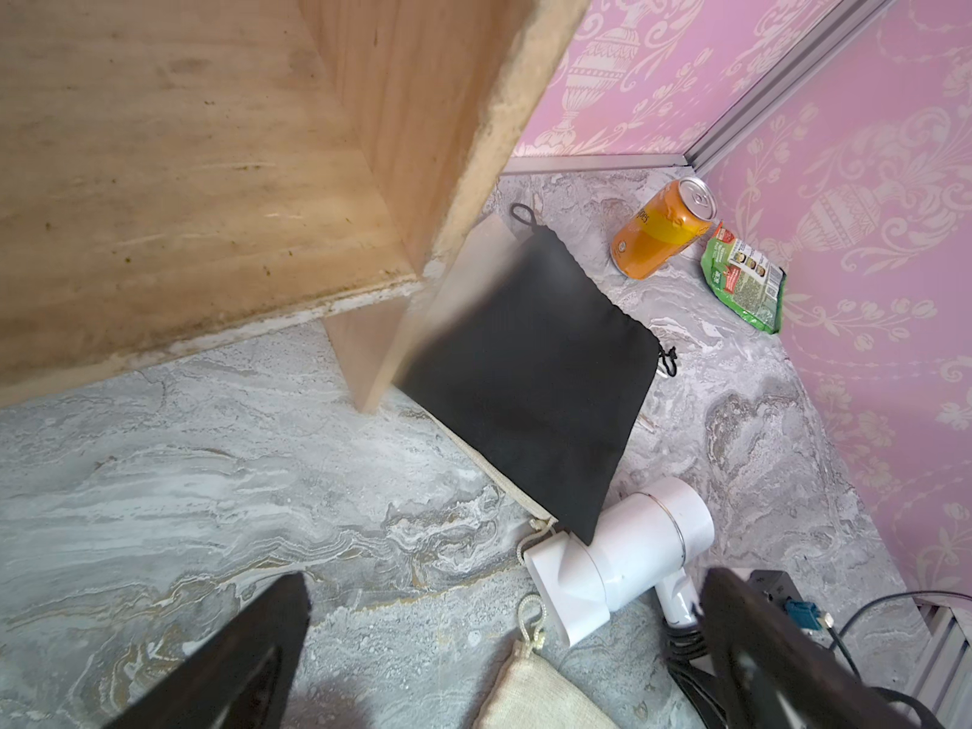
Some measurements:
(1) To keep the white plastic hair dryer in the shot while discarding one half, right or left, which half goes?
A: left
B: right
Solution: A
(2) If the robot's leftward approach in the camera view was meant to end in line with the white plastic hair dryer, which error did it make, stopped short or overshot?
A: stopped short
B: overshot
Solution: B
